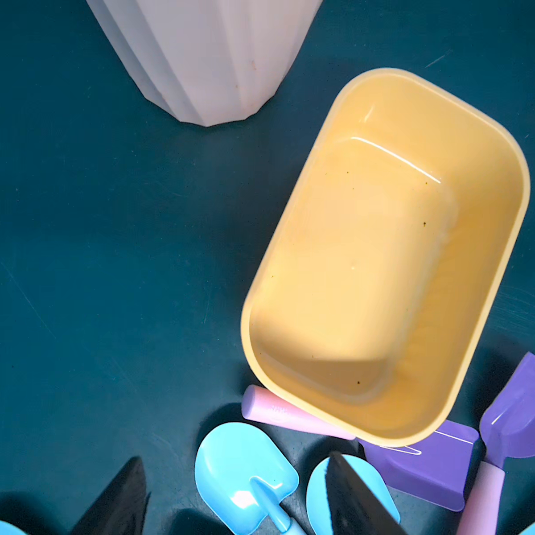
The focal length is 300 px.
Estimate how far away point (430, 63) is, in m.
0.290
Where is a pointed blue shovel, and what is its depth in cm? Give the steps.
Location: (248, 478)
Opposite edges: (195, 478), (298, 478)
Apparent size = 298 − 195 = 103 px
Real size ≈ 8.6 cm
Distance from the camera = focal length × real size / apparent size = 300 × 8.6 / 103 = 25.0 cm
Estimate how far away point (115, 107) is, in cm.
26.5
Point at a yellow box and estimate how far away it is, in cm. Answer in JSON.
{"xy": [376, 283], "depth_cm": 27.4}
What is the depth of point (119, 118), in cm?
26.5
